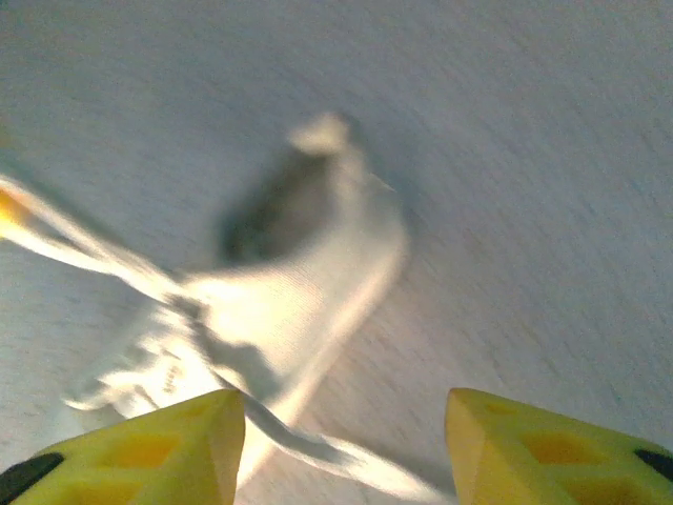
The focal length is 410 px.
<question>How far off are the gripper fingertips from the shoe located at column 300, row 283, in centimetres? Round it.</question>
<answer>around 9 centimetres</answer>
